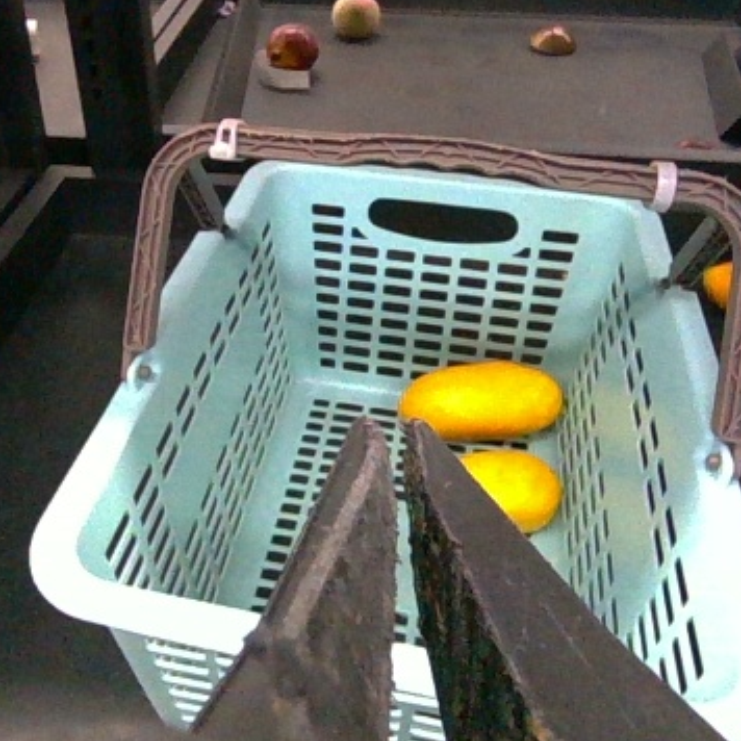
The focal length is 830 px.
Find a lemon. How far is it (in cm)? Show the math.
Position in the image: (513, 488)
Opposite edges: (492, 450), (553, 518)
Size in pixels = √((553 - 492)² + (518 - 450)²) = 91 px
Actual size ≈ 5.8 cm
Distance = focal length × actual size / size in pixels = 830 × 5.8 / 91 = 52.9 cm
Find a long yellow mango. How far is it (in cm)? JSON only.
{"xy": [477, 402], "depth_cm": 59.8}
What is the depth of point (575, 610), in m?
0.069
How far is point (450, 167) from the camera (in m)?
0.384
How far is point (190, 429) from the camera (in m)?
0.463
